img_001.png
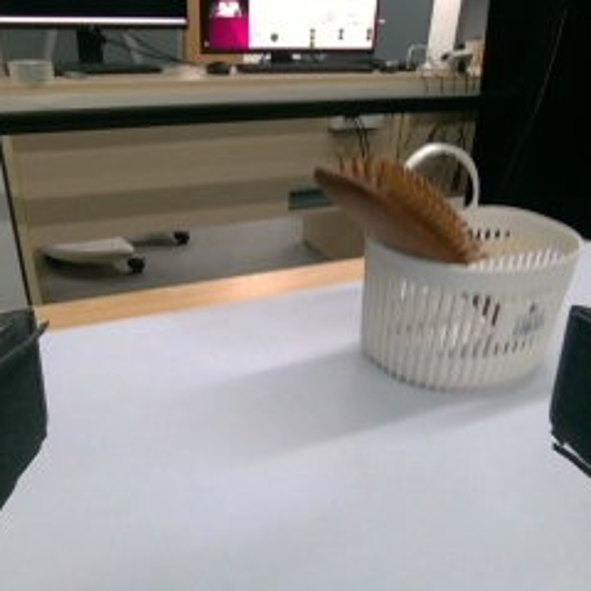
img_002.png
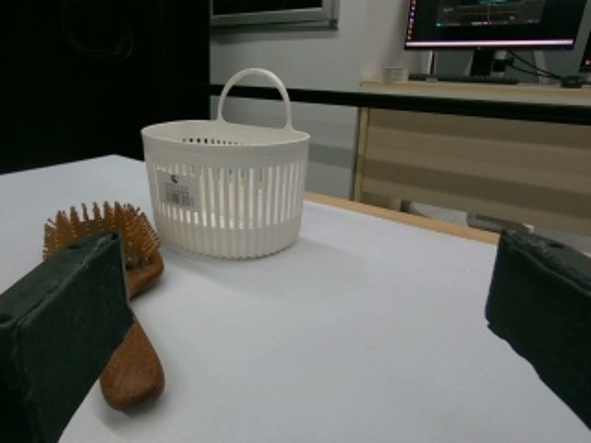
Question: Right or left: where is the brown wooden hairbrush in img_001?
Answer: right

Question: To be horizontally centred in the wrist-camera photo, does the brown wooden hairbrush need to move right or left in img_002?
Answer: right

